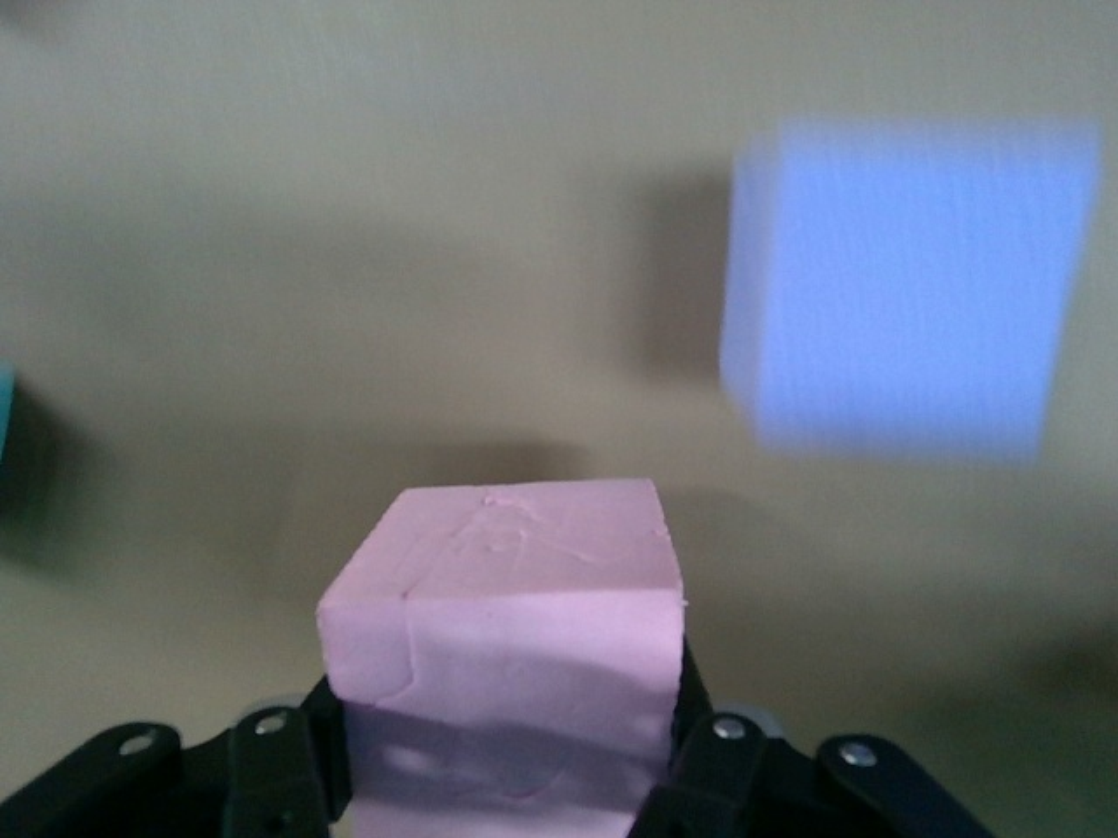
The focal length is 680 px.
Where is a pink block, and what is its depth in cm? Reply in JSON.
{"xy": [502, 624], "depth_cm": 11.2}
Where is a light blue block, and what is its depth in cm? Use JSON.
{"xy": [902, 266], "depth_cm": 13.1}
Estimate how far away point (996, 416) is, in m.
0.14
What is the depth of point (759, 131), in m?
0.18
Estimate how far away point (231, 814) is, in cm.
8.4
